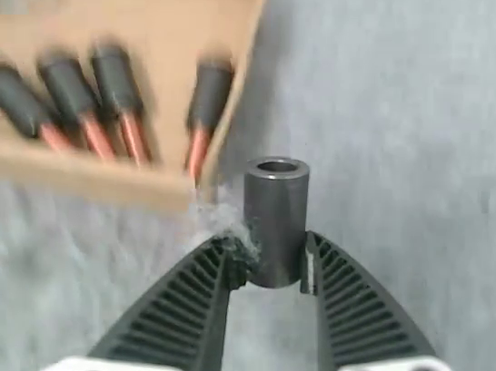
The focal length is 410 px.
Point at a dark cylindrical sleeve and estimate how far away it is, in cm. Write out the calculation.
Location: (275, 210)
Edges: (244, 220), (305, 224)
Apparent size = √((305 - 244)² + (224 - 220)²) = 61 px
Actual size ≈ 1.8 cm
Distance from the camera = focal length · actual size / apparent size = 410 · 1.8 / 61 = 12.1 cm
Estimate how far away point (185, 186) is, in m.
0.166
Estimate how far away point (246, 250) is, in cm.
11.5
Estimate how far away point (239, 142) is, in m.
0.224
